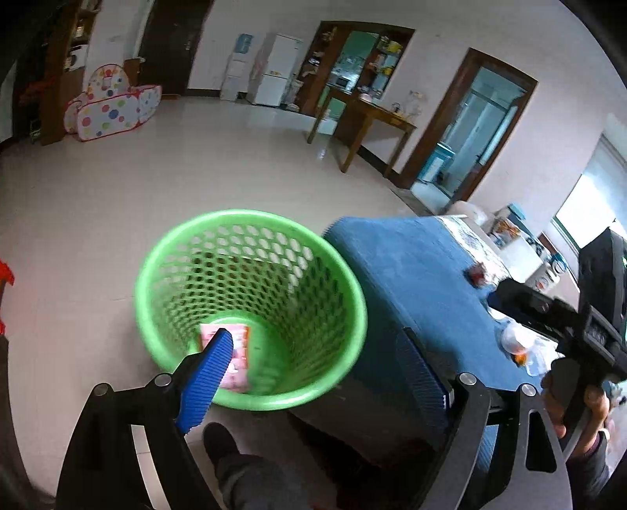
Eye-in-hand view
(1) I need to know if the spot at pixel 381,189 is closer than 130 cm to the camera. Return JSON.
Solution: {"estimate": false}
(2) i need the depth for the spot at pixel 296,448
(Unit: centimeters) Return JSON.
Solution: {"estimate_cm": 62.6}
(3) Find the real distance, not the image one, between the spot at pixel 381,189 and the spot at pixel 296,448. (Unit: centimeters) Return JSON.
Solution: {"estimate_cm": 239.7}
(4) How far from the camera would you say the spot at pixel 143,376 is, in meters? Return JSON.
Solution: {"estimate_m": 0.609}
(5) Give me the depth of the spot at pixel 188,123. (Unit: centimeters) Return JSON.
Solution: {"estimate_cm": 209.3}
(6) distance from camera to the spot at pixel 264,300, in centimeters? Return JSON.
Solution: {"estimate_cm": 44.4}
